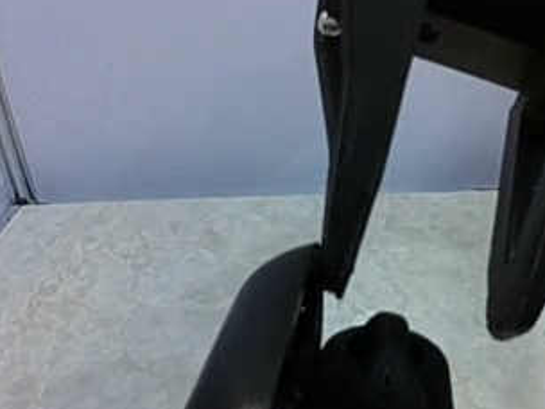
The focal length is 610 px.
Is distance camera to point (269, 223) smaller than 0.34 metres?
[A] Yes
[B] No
B
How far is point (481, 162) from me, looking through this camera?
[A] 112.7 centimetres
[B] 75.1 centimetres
B
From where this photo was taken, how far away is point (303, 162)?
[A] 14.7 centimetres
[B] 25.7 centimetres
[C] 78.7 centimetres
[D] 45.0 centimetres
C
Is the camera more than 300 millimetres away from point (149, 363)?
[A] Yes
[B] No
A
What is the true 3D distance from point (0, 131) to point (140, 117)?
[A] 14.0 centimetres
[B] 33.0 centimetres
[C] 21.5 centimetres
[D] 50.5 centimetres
C
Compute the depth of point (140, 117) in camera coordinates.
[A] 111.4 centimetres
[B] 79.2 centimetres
B
